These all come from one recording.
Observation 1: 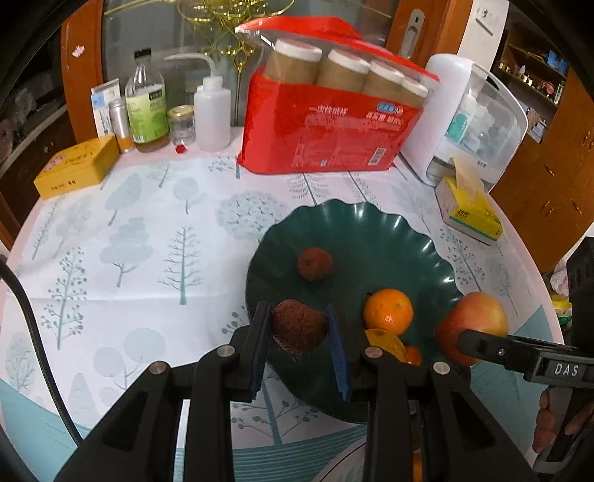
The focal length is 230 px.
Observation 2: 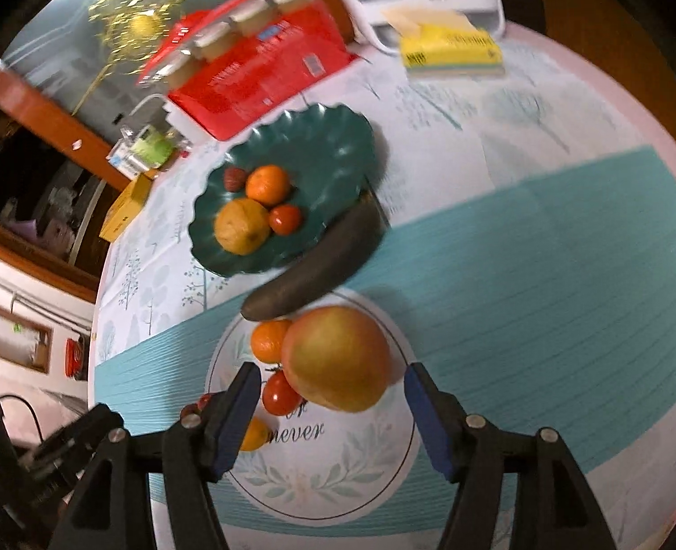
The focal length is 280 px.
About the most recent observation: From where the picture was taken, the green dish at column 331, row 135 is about 28.5 cm away.
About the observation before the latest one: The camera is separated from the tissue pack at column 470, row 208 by 29.8 cm.
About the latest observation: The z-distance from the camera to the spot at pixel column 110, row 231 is 51.1 cm.
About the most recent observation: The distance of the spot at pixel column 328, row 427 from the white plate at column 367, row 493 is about 5.8 cm.
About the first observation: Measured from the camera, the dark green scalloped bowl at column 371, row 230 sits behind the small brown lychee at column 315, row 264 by 6.2 cm.
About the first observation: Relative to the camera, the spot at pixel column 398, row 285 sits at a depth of 23.5 cm.
